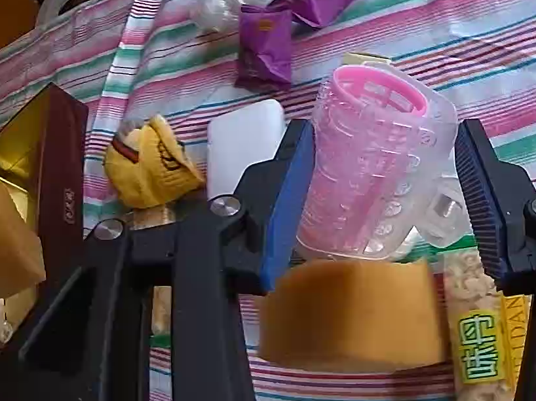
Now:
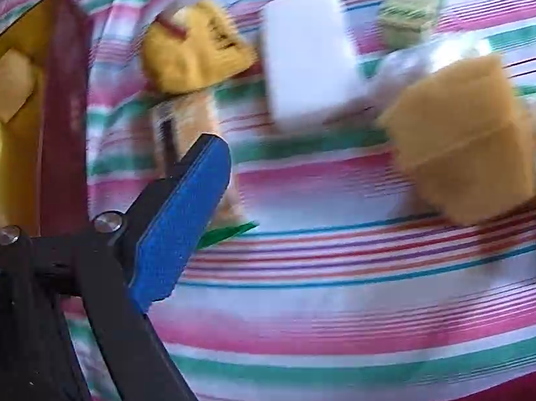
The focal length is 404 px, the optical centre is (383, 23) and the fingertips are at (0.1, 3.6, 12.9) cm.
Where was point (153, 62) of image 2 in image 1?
[113, 180]
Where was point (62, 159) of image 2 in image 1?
[59, 250]
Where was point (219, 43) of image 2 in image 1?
[168, 165]
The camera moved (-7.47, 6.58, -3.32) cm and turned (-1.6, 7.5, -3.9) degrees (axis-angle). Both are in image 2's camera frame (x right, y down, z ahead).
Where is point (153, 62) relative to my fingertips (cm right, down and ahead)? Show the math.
In image 1: (113, 180)
Lens distortion: too large to triangulate
Depth by eye ≈ 23.0 cm
Right of the camera ≈ -14.9 cm
Down from the camera ≈ 2.5 cm
From the fingertips = (right, down, depth) - fingertips = (-14.9, 2.5, 23.0) - (0.1, 3.6, 12.9) = (-15.0, -1.1, 10.1) cm
Between the fingers? no
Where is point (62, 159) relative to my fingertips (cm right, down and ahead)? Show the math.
In image 1: (59, 250)
Lens distortion: too large to triangulate
Depth by eye ≈ 21.0 cm
Right of the camera ≈ -23.1 cm
Down from the camera ≈ 9.8 cm
From the fingertips = (right, down, depth) - fingertips = (-23.1, 9.8, 21.0) - (0.1, 3.6, 12.9) = (-23.2, 6.2, 8.1) cm
Between the fingers? no
